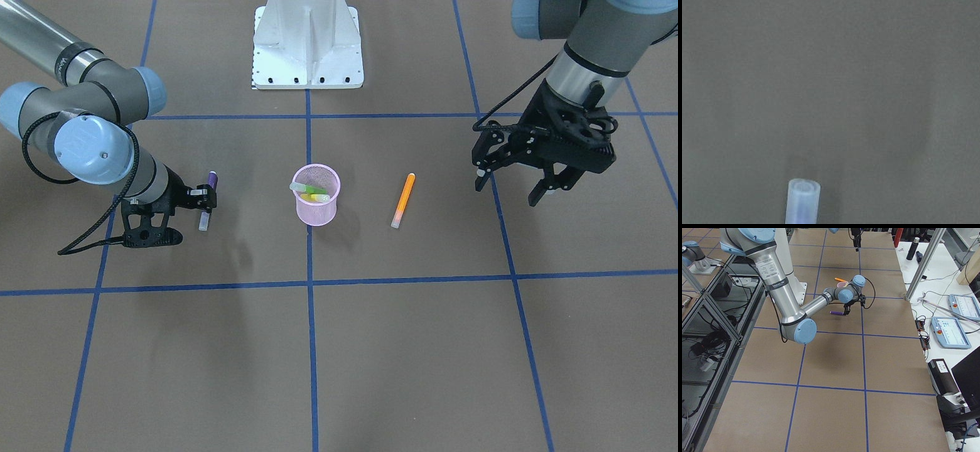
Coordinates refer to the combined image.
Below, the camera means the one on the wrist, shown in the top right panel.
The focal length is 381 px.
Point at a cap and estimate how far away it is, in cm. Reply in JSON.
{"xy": [802, 204], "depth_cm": 18.3}
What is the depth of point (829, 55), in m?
0.180
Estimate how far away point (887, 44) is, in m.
0.176
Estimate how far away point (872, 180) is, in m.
0.190
